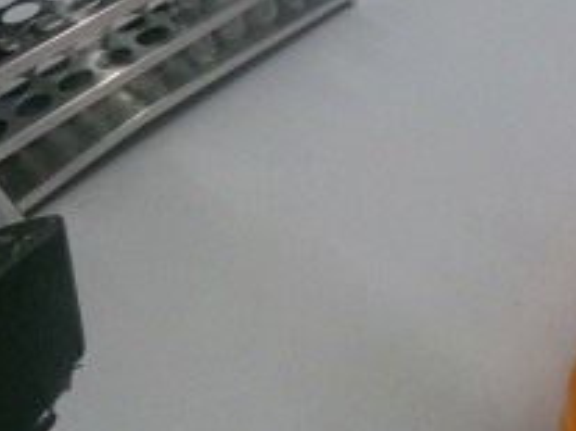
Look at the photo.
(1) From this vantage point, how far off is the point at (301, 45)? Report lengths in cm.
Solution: About 36.8 cm.
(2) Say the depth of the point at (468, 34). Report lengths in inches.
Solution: Around 13.4 in.
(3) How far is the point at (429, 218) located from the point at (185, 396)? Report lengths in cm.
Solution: The distance is about 12.2 cm.
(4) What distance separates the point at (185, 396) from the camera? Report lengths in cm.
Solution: I'd estimate 22.3 cm.
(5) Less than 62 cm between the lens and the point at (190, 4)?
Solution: Yep
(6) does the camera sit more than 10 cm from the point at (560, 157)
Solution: Yep
